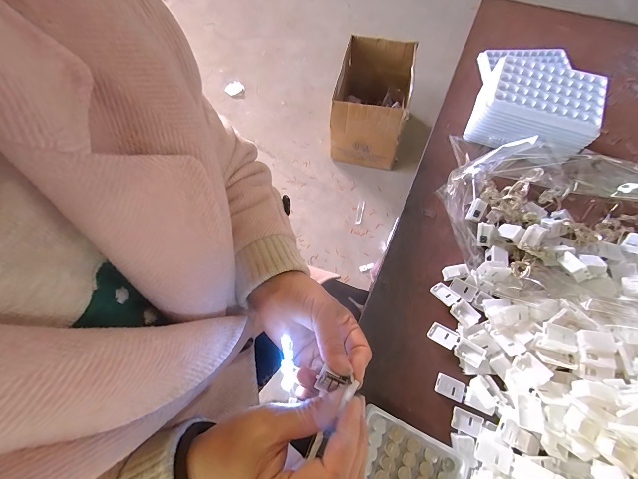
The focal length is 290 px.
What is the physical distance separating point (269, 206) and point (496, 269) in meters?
0.253

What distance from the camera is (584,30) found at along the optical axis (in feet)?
1.596

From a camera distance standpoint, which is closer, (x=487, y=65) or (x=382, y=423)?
(x=382, y=423)

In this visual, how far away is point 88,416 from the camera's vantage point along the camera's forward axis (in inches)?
6.31

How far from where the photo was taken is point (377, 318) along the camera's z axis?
33.7 centimetres

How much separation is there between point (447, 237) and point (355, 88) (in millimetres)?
1247

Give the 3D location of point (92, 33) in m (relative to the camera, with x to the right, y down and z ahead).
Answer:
(-0.137, -0.125, 0.175)

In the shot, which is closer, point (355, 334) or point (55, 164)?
point (55, 164)

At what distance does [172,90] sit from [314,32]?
1760mm

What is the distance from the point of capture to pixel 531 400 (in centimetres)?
25.5

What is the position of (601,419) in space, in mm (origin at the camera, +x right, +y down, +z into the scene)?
(223, 142, 227)

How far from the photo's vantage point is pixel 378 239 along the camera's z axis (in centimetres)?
112.7

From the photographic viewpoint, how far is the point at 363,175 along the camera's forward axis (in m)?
1.245

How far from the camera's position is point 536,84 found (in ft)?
1.177

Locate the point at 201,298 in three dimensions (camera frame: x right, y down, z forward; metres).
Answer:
(-0.100, 0.050, 0.246)

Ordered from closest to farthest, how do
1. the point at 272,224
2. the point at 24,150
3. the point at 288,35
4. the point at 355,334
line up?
the point at 24,150
the point at 355,334
the point at 272,224
the point at 288,35

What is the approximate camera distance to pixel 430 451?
258 mm

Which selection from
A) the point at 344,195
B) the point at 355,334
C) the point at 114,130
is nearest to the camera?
the point at 114,130

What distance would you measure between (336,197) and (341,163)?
0.163 m

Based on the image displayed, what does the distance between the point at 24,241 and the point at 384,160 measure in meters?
1.163

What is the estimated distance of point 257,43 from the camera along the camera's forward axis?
1677 millimetres

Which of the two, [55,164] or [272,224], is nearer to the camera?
[55,164]

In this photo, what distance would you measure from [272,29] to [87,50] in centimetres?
188.6
